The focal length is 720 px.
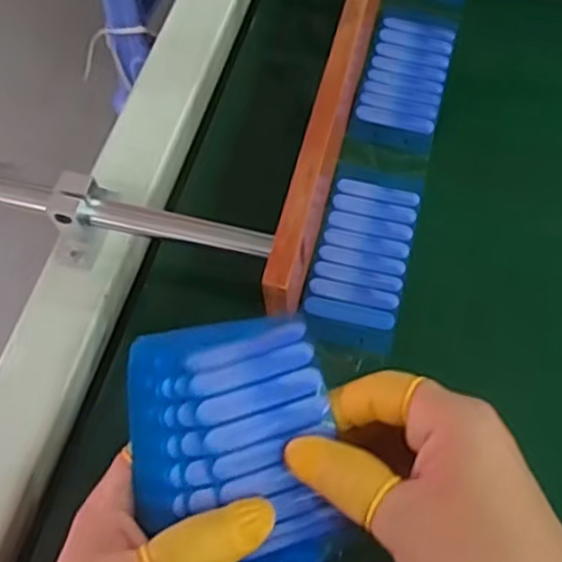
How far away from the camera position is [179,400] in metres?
0.307

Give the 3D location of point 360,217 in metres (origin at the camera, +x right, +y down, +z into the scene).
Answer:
(0.049, -0.039, 0.430)

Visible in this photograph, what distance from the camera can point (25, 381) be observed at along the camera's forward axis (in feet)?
1.291

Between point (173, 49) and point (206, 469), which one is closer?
point (206, 469)

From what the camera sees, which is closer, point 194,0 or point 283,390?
point 283,390

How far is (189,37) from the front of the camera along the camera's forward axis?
476 mm

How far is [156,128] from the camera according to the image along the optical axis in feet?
1.496

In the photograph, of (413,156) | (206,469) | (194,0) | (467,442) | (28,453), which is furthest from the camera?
(194,0)

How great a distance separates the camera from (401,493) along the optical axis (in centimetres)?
27.5

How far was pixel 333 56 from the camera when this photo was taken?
15.74 inches

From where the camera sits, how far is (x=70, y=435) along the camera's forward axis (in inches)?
16.25

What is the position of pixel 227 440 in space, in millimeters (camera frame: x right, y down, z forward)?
(-20, 64, 302)

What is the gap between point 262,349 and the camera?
31.6 cm

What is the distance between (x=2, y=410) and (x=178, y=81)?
22.0 cm

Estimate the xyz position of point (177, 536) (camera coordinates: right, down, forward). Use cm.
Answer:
(-3.8, 9.6, 28.9)

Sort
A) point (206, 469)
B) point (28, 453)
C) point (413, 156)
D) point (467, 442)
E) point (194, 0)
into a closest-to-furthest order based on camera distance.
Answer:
point (467, 442) < point (206, 469) < point (28, 453) < point (413, 156) < point (194, 0)

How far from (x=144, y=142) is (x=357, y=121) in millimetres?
134

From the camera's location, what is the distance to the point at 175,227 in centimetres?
43.6

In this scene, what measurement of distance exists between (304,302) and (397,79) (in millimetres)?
171

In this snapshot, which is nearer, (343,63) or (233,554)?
(233,554)

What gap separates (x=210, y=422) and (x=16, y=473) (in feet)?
0.425

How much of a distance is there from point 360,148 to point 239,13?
0.474 feet

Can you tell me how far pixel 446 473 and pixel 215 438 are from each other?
9.5 centimetres
